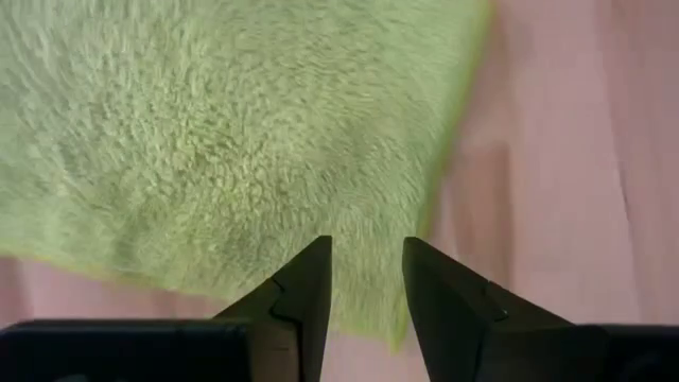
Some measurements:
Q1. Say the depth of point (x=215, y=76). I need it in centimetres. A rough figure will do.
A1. About 14 centimetres from the camera.

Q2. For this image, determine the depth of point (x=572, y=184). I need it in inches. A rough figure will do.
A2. The depth is 6 inches.

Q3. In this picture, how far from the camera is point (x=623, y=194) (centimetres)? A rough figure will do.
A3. It's 15 centimetres away.

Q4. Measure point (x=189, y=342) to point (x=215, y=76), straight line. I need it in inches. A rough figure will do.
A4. Approximately 5 inches.

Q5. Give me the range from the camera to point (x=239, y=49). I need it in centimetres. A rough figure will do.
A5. Estimated at 14 centimetres.

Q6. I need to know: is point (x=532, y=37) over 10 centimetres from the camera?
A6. Yep.

